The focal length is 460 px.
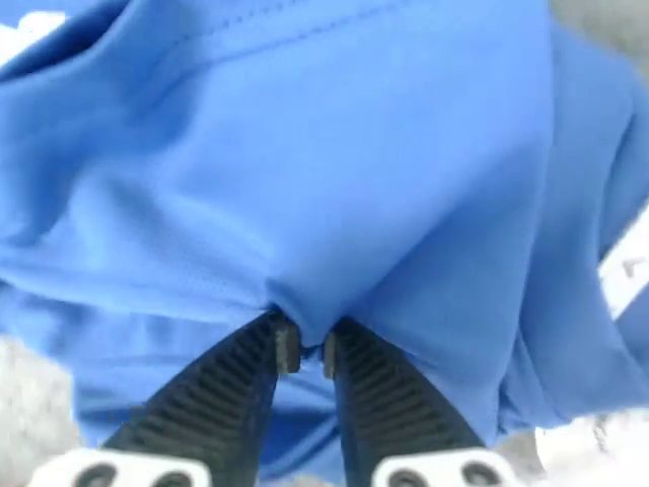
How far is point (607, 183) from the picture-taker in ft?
0.363

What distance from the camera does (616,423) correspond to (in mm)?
144

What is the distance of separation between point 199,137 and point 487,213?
72 millimetres

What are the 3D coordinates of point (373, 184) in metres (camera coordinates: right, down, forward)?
(0.009, -0.014, 0.109)

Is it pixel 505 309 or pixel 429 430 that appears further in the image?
pixel 505 309

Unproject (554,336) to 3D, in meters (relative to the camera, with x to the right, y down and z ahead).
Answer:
(0.060, 0.025, 0.124)

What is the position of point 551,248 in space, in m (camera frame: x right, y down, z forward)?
(0.055, 0.001, 0.117)

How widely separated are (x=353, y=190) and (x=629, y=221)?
0.229 feet

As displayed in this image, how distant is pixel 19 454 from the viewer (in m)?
0.197

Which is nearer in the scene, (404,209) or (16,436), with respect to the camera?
(404,209)

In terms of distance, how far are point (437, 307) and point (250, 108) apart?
6.9 cm

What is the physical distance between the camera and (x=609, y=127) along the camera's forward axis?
10.5 centimetres

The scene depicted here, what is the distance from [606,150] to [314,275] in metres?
0.075

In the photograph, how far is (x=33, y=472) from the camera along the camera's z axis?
202mm

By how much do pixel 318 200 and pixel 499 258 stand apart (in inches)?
1.88

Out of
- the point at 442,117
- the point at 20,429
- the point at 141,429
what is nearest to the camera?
the point at 141,429

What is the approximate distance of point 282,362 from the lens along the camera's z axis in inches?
4.72

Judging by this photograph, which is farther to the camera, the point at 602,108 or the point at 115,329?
the point at 115,329

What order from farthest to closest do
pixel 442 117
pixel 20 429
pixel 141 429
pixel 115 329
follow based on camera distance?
pixel 20 429
pixel 115 329
pixel 442 117
pixel 141 429

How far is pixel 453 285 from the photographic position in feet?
0.391

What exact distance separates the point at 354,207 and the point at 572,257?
2.25 inches

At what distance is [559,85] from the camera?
0.334 ft

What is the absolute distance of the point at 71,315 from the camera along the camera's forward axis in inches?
5.39
